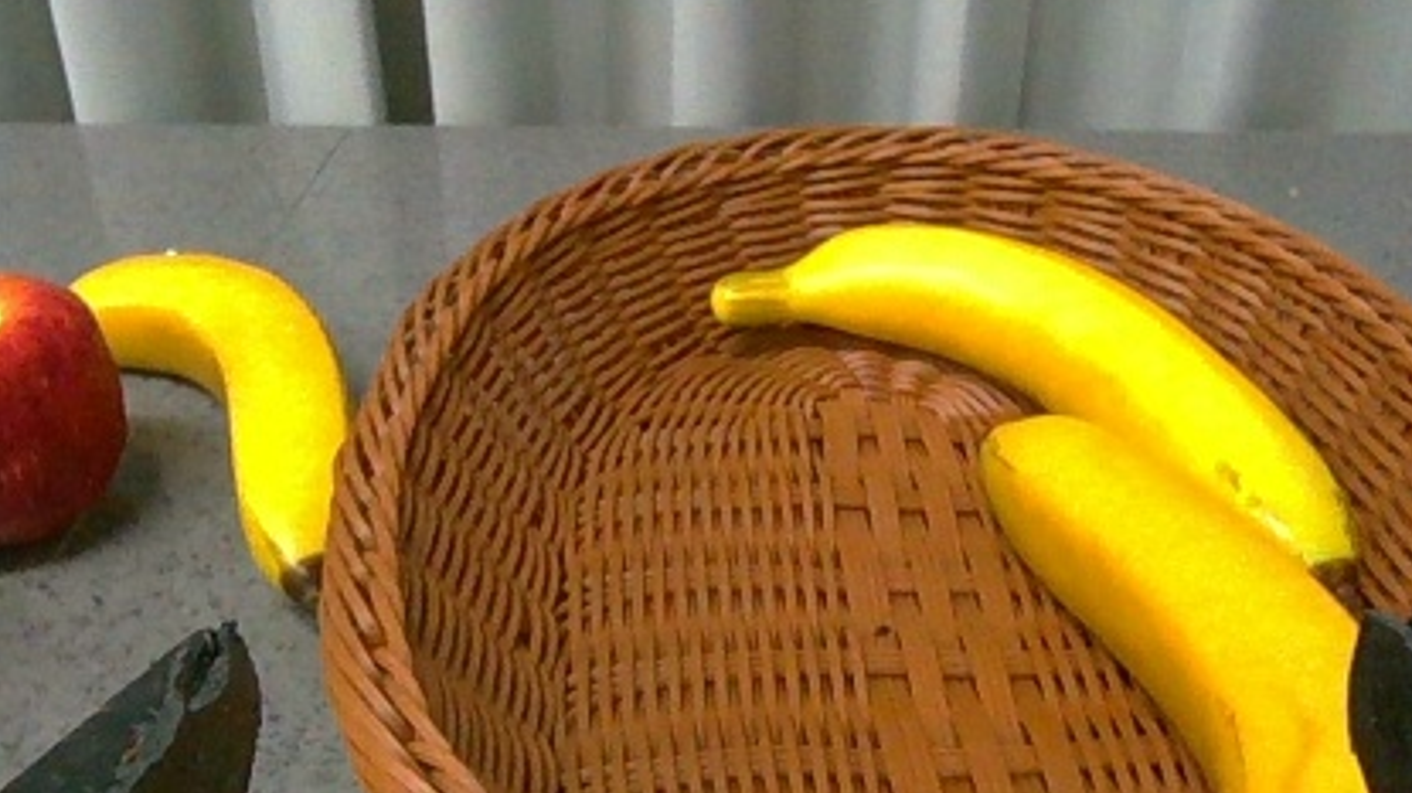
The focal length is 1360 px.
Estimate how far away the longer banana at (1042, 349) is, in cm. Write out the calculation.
Physical span ≈ 15.8 cm
Edge pixels: (806, 251), (1324, 467)
Span in pixels = √((1324 - 806)² + (467 - 251)²) = 561 px
Depth = focal length × physical span / span in pixels = 1360 × 15.8 / 561 = 38.3 cm
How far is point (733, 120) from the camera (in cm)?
65.3
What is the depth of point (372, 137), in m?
0.630
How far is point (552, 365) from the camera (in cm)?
38.1
